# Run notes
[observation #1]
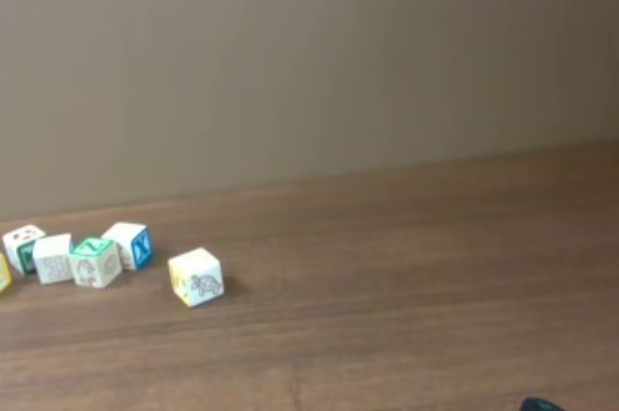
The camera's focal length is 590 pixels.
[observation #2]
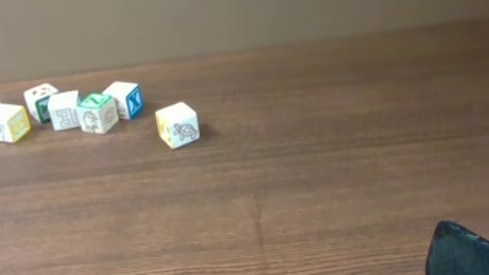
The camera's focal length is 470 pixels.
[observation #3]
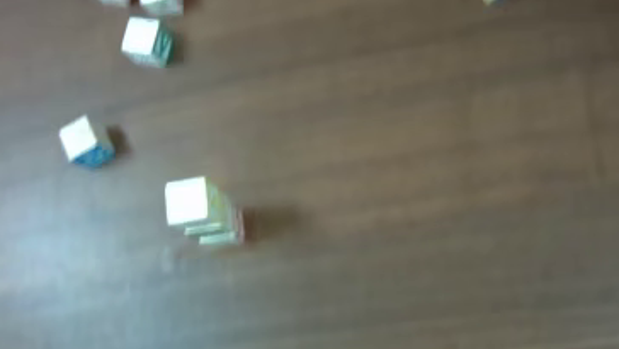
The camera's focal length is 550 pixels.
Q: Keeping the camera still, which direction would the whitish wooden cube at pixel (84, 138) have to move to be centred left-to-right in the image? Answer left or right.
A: right
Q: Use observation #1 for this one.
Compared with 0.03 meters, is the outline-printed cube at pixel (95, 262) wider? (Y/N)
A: Y
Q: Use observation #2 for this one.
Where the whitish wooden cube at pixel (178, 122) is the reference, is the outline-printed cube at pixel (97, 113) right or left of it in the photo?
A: left
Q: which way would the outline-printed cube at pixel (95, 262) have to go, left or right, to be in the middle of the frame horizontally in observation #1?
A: right
